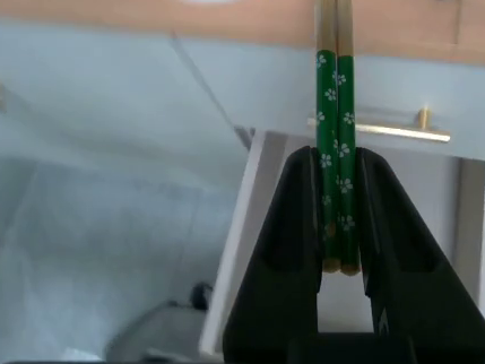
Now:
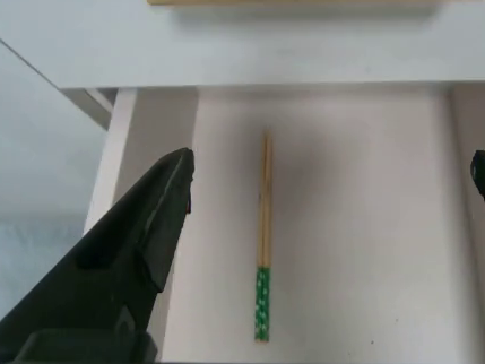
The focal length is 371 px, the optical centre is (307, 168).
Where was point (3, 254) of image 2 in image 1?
[122, 194]
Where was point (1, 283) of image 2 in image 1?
[120, 214]
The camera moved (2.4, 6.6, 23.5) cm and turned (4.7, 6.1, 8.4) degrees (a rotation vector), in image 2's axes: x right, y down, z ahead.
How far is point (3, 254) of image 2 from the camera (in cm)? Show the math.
Same point in image 1: (122, 194)
Lens distortion: small
With the camera's turn undone = (122, 194) rotated by (-4.7, -6.1, -8.4) degrees = (76, 259)
Parallax in x = 76 - 3 = 73 px
Pixels from centre = 76 - 307 = -231 px
Depth = (focal length · move right - pixels from centre · move ahead) / parallax = (371 · 2.4 - (-231) · 23.5) / 73 = (890.4 - (-5428.5)) / 73 = 6318.9 / 73 = 86.6 cm
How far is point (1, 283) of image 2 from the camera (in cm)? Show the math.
Same point in image 1: (120, 214)
Lens distortion: small
With the camera's turn undone = (120, 214) rotated by (-4.7, -6.1, -8.4) degrees = (76, 281)
Parallax in x = 76 - 1 = 75 px
Pixels from centre = 76 - 307 = -231 px
Depth = (focal length · move right - pixels from centre · move ahead) / parallax = (371 · 2.4 - (-231) · 23.5) / 75 = (890.4 - (-5428.5)) / 75 = 6318.9 / 75 = 84.3 cm
